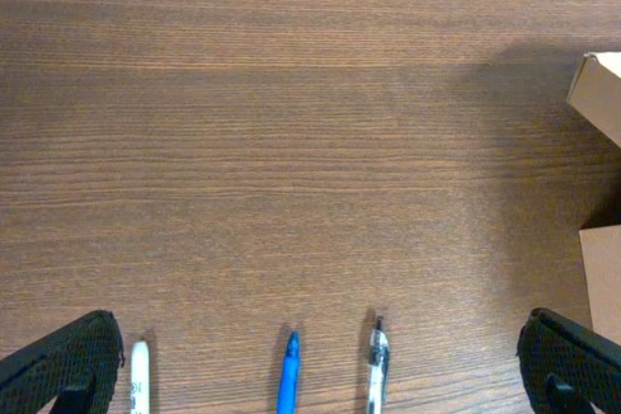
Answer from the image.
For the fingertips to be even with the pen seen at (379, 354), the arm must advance 13.5 cm.
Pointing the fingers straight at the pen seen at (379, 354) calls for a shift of 3.6 cm to the right and 16.0 cm down.
